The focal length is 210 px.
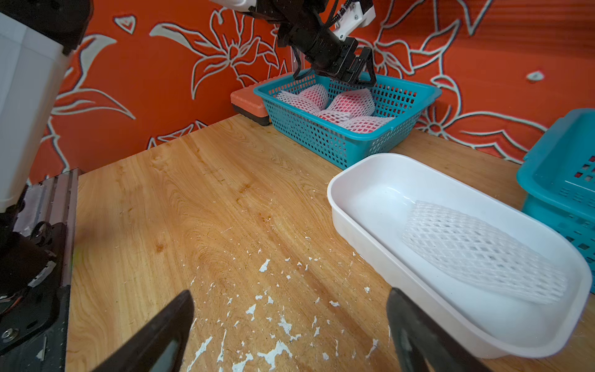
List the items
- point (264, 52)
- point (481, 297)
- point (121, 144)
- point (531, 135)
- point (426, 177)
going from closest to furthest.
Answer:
point (481, 297) < point (426, 177) < point (531, 135) < point (121, 144) < point (264, 52)

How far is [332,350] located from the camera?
0.22 metres

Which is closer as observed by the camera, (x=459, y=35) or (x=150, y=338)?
(x=150, y=338)

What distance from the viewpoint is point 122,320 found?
0.26m

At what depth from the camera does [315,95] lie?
546 millimetres

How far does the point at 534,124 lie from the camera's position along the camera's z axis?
1.278 ft

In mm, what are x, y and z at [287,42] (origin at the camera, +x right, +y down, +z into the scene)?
(-6, -237, 381)

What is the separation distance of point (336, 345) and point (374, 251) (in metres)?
0.10

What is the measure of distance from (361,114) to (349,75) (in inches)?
3.07

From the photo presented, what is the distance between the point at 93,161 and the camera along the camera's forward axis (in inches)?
22.25

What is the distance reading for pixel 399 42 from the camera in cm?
51.7

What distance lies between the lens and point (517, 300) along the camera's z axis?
235 millimetres

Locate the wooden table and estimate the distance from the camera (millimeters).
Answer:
(193, 193), 425 millimeters

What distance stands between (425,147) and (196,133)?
0.61m

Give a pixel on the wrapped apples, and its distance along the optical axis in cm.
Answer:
(351,99), 47.5 cm

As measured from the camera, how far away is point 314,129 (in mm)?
426

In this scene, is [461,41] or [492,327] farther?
[461,41]

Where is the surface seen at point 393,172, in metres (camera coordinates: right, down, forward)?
(0.176, -0.014, 0.357)

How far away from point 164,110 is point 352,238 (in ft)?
2.05

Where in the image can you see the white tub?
[353, 222]
